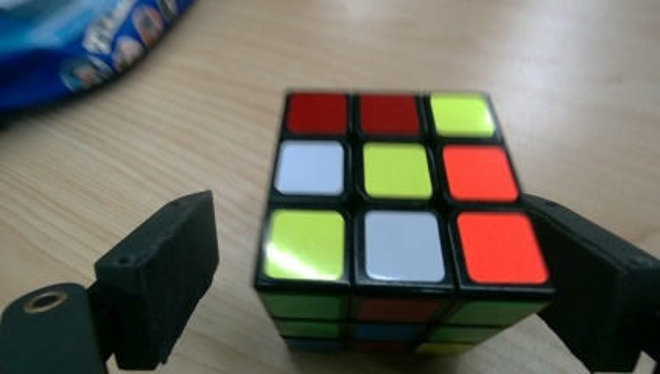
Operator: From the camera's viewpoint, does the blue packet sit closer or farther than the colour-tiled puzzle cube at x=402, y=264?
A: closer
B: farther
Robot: B
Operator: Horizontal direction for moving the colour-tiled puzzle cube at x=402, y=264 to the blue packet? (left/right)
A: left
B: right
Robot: A
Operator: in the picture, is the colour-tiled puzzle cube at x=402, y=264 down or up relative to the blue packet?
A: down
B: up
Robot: A
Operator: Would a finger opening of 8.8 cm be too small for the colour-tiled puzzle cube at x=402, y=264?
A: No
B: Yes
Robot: A
